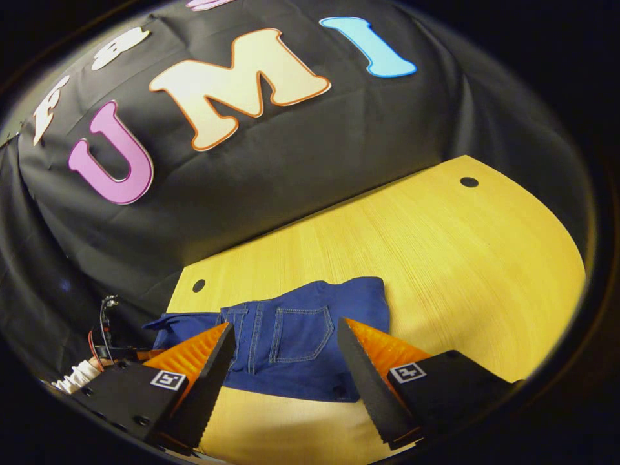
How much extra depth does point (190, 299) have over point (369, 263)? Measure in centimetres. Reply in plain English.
My estimate is 12.6 centimetres.

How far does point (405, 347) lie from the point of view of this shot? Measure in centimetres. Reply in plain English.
Point (405, 347) sits about 9.8 centimetres away.

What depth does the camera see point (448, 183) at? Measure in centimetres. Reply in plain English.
Looks like 49.7 centimetres.

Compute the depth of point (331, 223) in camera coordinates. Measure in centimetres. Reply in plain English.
Somewhere near 58.5 centimetres.

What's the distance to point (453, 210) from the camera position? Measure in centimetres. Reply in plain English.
That's 42.0 centimetres.

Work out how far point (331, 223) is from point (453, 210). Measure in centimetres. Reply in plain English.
Somewhere around 34.2 centimetres.

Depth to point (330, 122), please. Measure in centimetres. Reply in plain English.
Roughly 47.3 centimetres from the viewpoint.

